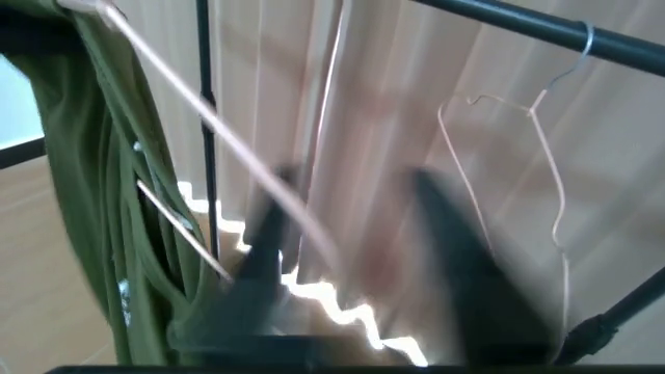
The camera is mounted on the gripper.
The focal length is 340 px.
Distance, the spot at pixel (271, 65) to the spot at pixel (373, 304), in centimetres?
Approx. 78.9 centimetres.

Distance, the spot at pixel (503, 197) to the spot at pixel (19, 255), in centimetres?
Approx. 156.6 centimetres.

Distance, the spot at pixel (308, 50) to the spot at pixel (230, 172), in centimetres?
Approx. 53.9 centimetres.

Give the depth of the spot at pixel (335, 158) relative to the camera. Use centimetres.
Approx. 84.7 centimetres.

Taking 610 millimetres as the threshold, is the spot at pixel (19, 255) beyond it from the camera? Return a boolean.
True

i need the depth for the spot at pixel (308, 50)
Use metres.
Approx. 0.733 metres.

